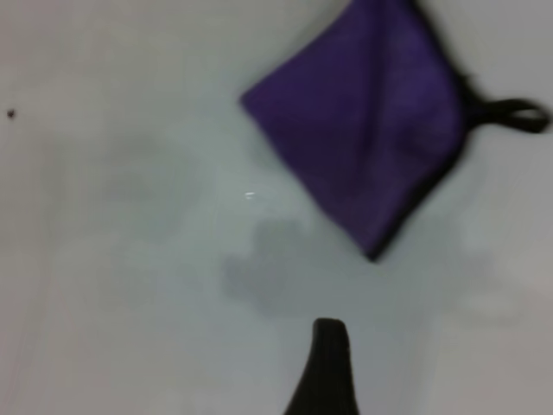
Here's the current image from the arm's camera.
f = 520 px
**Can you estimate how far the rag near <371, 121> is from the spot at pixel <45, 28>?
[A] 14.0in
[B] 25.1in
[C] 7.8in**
[C] 7.8in

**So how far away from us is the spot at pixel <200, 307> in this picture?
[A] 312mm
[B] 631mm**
[A] 312mm

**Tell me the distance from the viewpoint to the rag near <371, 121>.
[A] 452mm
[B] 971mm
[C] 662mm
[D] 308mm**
[D] 308mm

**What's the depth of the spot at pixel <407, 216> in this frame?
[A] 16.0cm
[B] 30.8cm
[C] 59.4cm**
[B] 30.8cm

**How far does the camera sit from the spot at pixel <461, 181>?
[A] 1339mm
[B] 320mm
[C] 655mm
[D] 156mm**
[B] 320mm

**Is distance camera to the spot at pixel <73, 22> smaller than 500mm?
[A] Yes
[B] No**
[A] Yes

